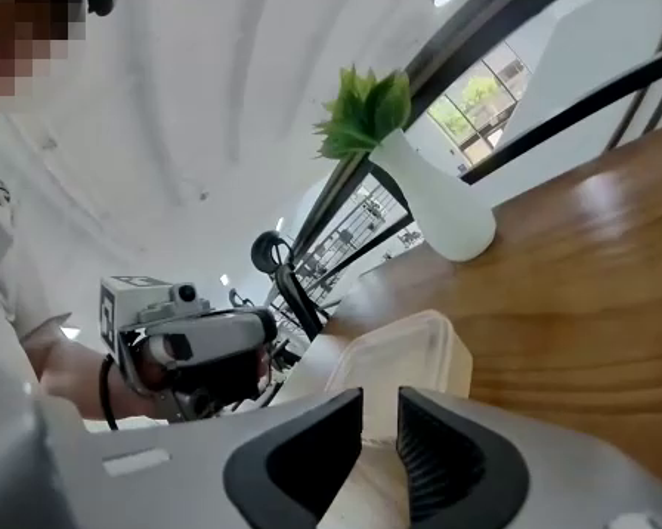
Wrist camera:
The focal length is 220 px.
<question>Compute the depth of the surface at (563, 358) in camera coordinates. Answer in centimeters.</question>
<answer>About 9.3 cm</answer>
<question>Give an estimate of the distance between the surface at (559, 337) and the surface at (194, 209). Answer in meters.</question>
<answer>About 5.582 m</answer>
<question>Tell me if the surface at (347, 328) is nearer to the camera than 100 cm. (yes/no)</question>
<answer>Yes</answer>
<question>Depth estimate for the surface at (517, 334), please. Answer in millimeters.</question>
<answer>About 143 mm</answer>
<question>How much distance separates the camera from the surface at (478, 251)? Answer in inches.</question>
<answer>About 10.4 in</answer>
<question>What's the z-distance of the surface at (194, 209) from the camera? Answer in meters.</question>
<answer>About 4.576 m</answer>
